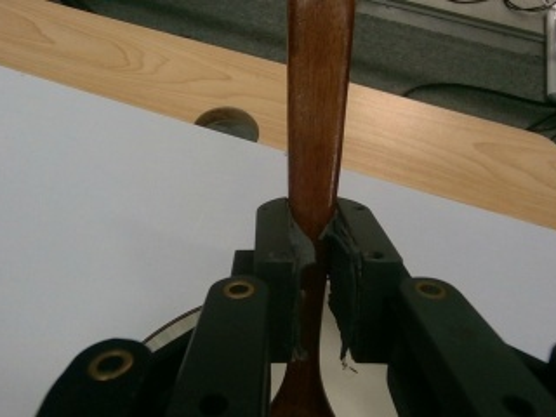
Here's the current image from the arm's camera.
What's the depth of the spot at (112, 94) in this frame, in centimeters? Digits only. 29.4
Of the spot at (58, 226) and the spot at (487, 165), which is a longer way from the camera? spot at (487, 165)
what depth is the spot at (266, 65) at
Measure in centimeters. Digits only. 31.7
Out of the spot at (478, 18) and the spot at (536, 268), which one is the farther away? spot at (478, 18)
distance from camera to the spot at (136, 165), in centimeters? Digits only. 23.8
